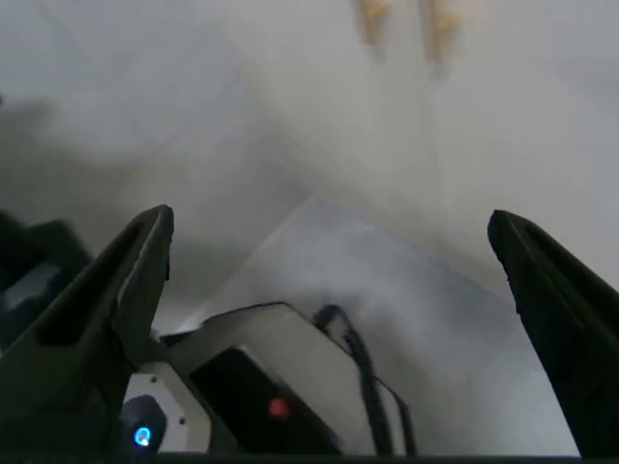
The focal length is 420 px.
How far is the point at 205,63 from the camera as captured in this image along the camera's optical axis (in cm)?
75.8

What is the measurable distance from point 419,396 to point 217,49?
2.382 ft

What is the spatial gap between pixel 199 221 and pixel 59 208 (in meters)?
0.27

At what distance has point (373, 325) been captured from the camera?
2.803ft

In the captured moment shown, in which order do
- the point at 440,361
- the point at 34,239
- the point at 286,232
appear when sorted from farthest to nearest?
the point at 286,232, the point at 440,361, the point at 34,239

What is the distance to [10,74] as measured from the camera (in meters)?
0.58

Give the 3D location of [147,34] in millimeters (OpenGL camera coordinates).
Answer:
(-262, 321, -673)

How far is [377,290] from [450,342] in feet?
0.59

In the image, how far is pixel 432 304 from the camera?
2.714 ft

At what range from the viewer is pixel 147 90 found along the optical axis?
712 millimetres

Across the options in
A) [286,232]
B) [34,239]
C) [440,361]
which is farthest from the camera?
[286,232]

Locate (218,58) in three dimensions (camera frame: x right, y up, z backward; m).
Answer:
(-0.167, 0.319, -0.770)

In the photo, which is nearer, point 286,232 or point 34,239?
point 34,239

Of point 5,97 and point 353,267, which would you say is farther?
point 353,267

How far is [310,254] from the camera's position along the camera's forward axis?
3.265 ft

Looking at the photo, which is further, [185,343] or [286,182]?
[286,182]

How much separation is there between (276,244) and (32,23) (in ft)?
2.13

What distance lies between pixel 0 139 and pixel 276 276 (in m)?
0.60

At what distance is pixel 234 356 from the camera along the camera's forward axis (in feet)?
2.15

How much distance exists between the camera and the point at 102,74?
2.150ft

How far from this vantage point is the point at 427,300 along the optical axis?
0.83 m

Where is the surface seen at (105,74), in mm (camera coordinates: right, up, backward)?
(-324, 250, -658)

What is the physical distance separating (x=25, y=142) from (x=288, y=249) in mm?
581
